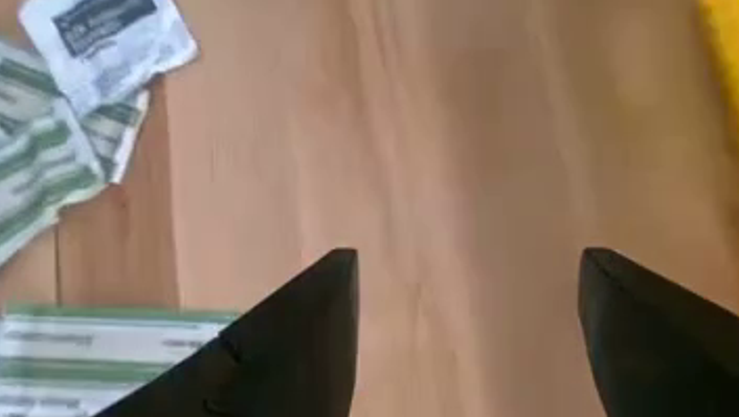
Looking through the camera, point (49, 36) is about 262 mm away.
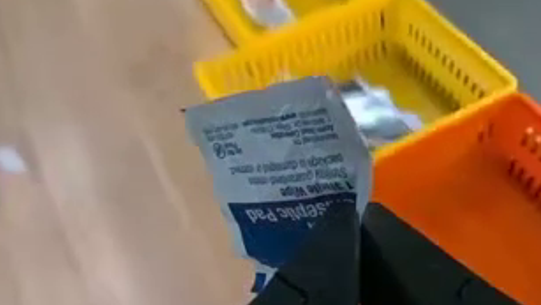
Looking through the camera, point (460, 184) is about 331 mm away.
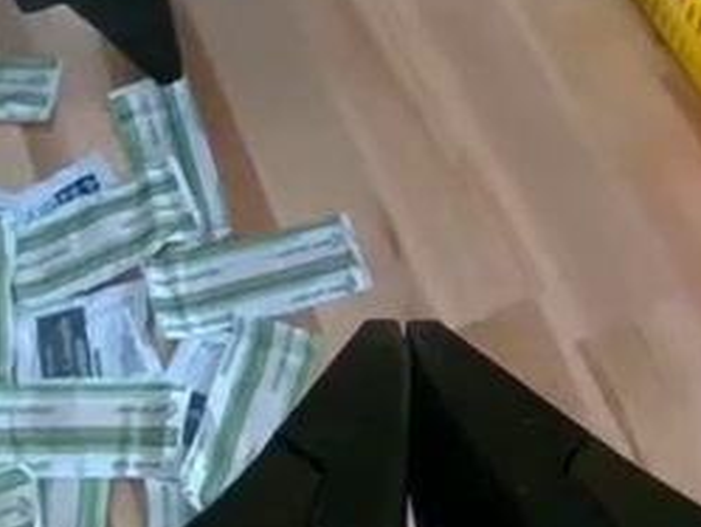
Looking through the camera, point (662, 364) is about 357 mm away.
